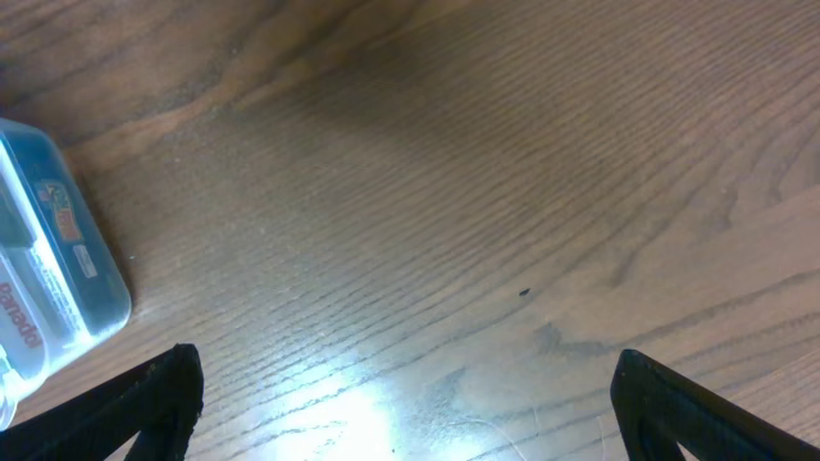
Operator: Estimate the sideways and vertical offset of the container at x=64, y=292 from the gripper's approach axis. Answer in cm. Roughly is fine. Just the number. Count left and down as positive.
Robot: 15, 3
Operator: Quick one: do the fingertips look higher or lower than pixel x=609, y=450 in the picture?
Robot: higher
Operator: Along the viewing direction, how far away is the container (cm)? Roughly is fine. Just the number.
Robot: 18
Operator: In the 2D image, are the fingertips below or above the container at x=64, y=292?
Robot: below
